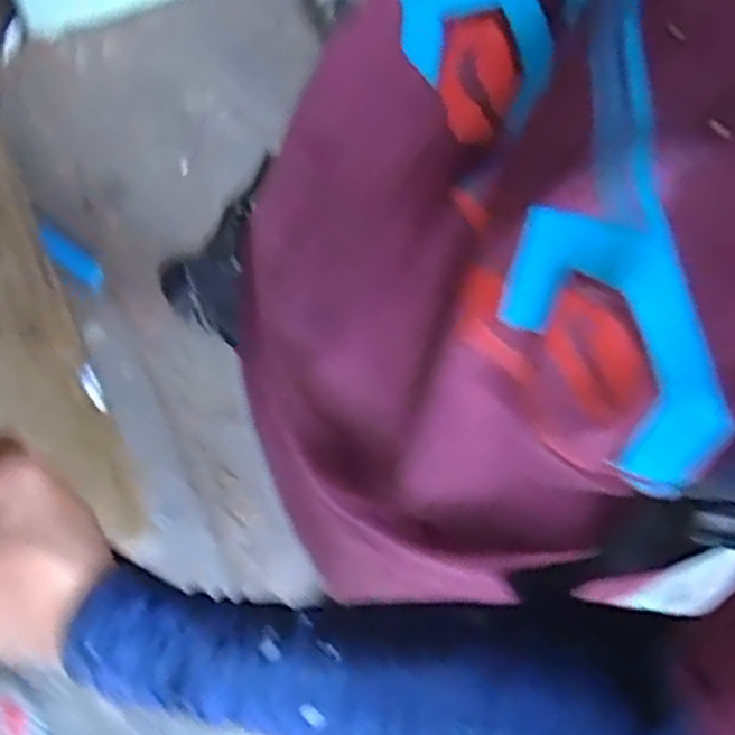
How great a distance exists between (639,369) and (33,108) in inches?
52.40

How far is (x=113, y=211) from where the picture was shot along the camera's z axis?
1.366 meters

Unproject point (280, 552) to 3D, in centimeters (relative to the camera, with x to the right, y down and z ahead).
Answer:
(-12.3, 26.2, 122.6)

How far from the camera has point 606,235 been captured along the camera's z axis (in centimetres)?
20.7

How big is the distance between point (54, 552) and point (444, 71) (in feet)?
0.770

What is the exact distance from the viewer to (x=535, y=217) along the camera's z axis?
22.6cm

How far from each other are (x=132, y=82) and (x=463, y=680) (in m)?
1.298

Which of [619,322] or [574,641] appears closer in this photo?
[619,322]

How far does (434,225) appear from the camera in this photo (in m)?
0.304

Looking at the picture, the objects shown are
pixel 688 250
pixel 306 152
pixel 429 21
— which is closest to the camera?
pixel 688 250

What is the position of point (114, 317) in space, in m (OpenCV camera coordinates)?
(-0.381, -0.075, 1.315)

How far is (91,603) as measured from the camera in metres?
0.338

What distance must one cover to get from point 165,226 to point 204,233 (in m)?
0.064

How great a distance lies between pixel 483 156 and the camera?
0.279 meters

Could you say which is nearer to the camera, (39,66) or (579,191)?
(579,191)

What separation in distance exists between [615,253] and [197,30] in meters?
1.408

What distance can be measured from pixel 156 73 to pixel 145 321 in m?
0.408

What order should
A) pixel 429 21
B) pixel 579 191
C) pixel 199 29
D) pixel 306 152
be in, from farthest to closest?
pixel 199 29
pixel 306 152
pixel 429 21
pixel 579 191

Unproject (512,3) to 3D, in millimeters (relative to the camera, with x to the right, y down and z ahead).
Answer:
(40, -101, 261)

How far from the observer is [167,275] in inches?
54.27

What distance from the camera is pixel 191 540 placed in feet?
3.995

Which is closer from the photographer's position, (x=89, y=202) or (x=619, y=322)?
(x=619, y=322)

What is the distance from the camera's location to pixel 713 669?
266 mm
